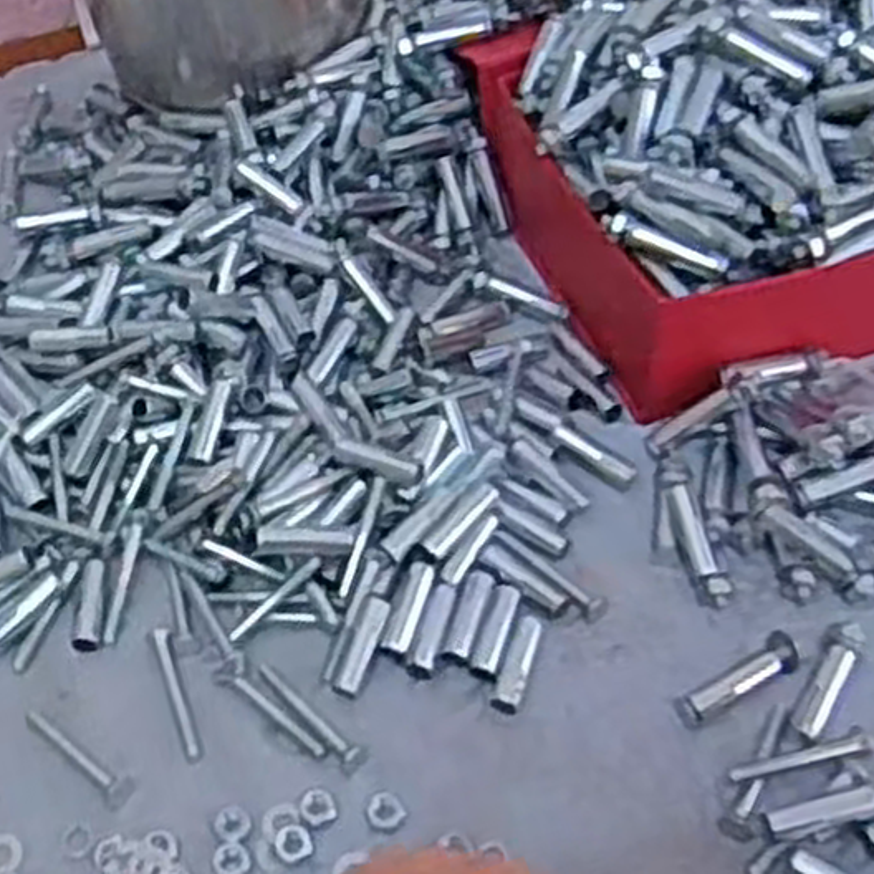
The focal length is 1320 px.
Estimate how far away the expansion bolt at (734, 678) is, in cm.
49.8
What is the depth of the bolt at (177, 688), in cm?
51.7
